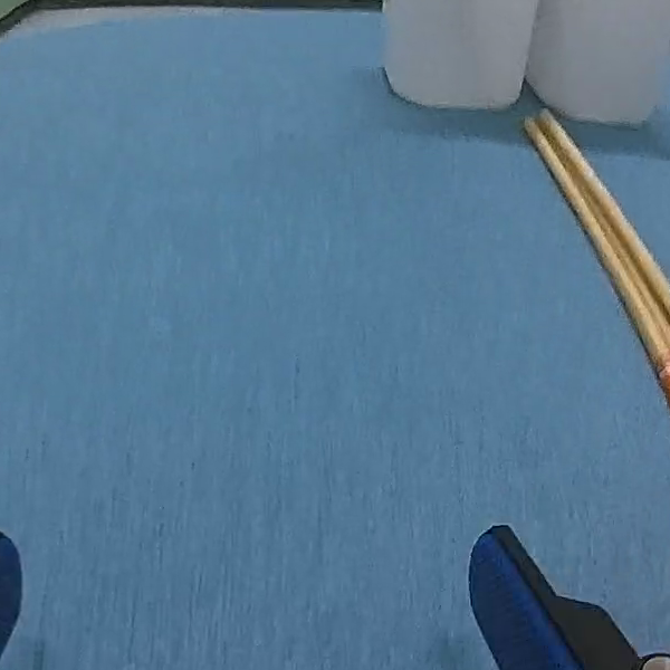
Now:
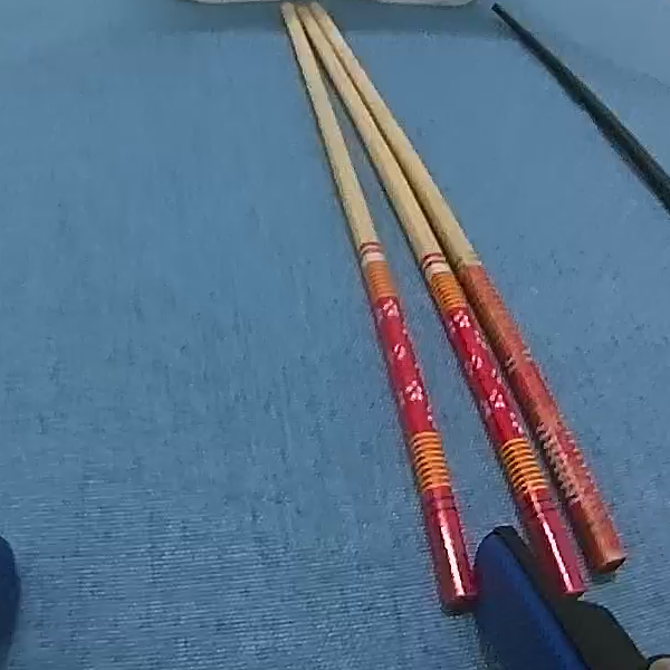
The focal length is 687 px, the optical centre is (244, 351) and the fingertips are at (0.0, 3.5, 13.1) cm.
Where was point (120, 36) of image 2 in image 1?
[357, 131]
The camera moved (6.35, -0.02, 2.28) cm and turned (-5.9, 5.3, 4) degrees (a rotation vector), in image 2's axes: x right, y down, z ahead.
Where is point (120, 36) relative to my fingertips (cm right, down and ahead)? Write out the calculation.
Match in image 1: (357, 131)
Lens distortion: too large to triangulate
Depth by eye ~ 24.7 cm
Right of the camera ~ -4.9 cm
Down from the camera ~ -12.4 cm
Offset = (right, down, depth) - fingertips = (-4.9, -12.4, 24.7) - (0.0, 3.5, 13.1) = (-4.9, -15.9, 11.6) cm
Between the fingers? no
